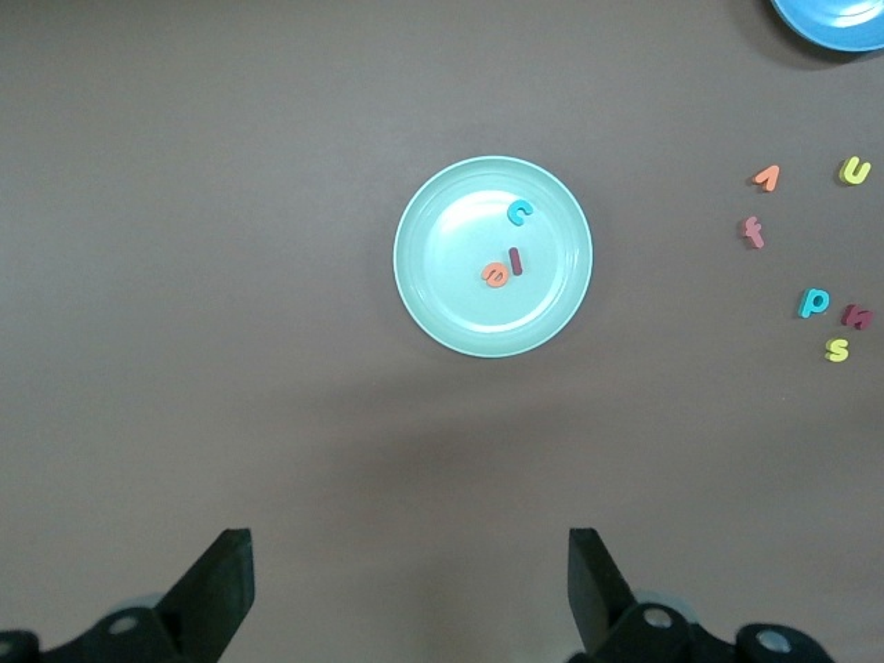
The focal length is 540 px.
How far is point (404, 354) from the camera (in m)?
0.568
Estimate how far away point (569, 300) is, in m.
0.543
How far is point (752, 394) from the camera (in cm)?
58.0
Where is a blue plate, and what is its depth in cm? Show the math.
Pixel: (456, 231)
Edge pixels: (493, 156), (493, 357)
Apparent span = 357 − 156 = 201 px
Actual span ≈ 19.7 cm
Distance = focal length × actual span / apparent span = 540 × 19.7 / 201 = 52.9 cm
